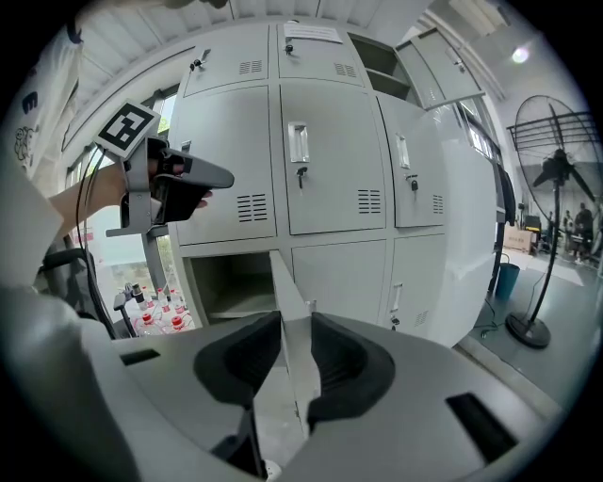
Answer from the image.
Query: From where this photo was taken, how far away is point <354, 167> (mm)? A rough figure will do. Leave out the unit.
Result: 314
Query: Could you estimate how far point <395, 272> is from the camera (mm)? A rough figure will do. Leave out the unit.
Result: 376
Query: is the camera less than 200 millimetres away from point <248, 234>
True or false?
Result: false
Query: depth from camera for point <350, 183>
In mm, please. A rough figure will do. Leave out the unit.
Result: 319
